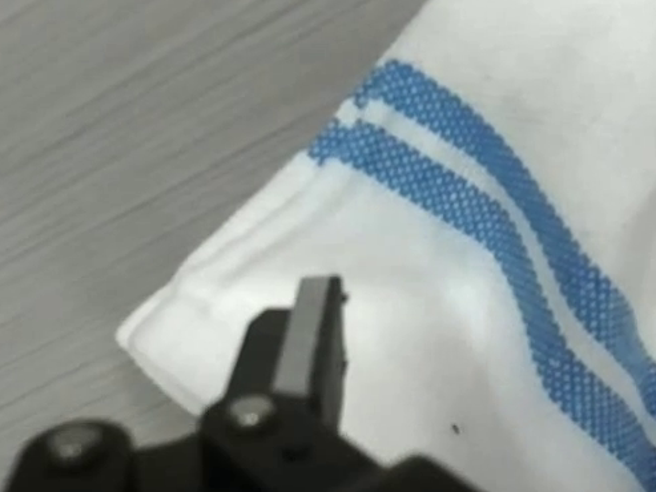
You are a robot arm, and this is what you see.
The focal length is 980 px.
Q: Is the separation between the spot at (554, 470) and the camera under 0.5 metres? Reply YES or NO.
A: YES.
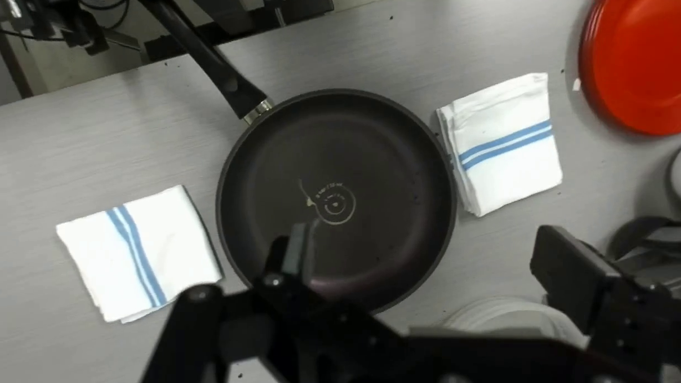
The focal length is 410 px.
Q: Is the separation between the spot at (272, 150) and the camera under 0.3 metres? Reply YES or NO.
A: NO.
